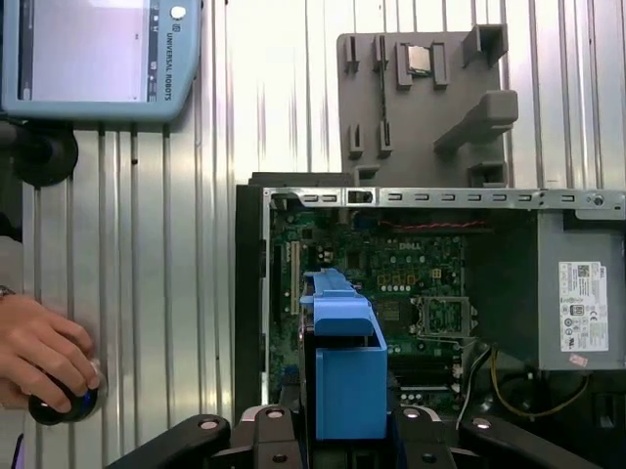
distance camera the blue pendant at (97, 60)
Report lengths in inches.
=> 18.0 in.
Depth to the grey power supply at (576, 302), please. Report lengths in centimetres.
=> 33.4 cm.
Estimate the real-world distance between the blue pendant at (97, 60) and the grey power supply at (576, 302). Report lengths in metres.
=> 0.569 m.
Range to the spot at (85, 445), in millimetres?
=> 470 mm.
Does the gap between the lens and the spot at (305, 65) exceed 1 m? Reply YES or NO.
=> NO.
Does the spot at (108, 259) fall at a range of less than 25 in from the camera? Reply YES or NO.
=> YES.
